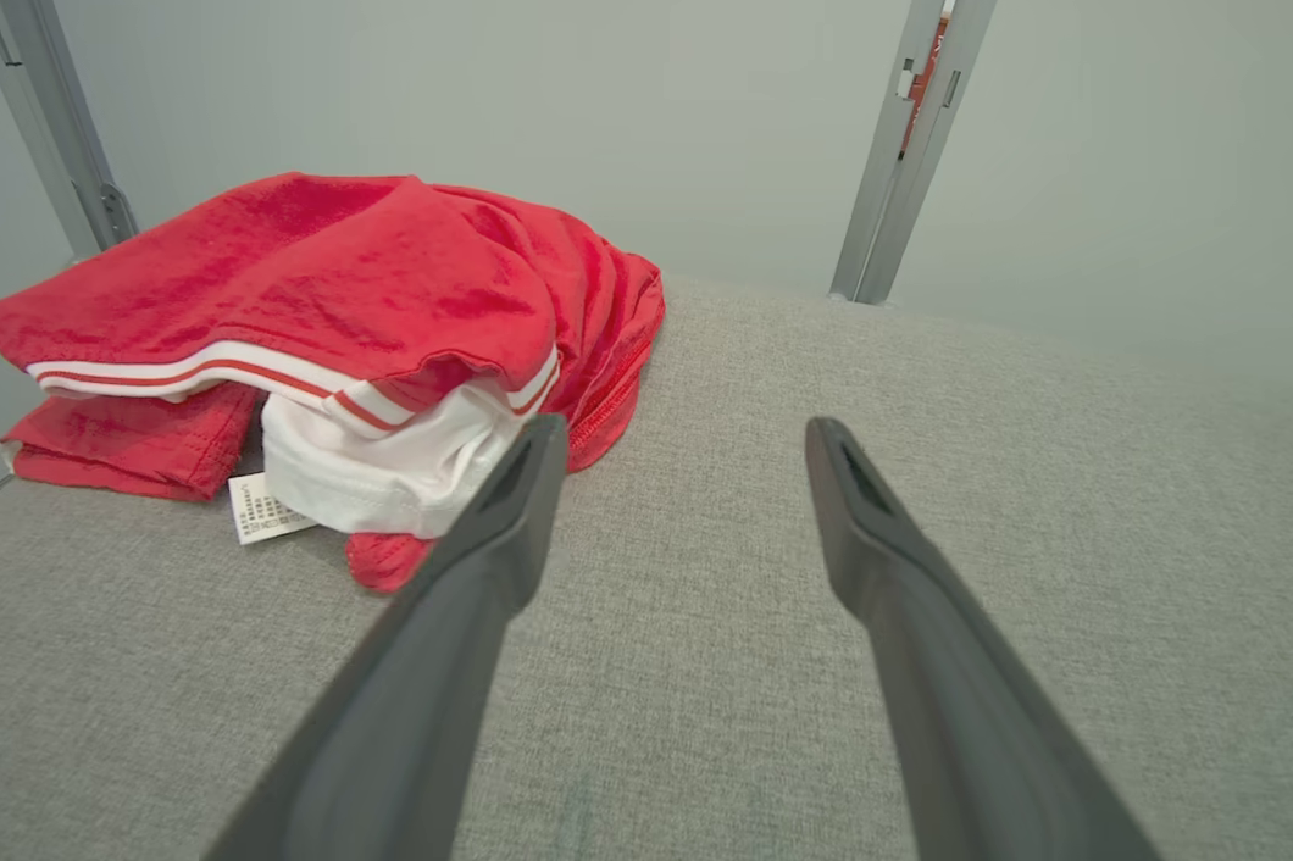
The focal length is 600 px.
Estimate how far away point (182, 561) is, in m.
0.21
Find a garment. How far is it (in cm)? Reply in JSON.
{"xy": [350, 300], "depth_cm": 22.6}
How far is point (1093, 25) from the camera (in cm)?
55.7
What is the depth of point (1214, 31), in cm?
54.1
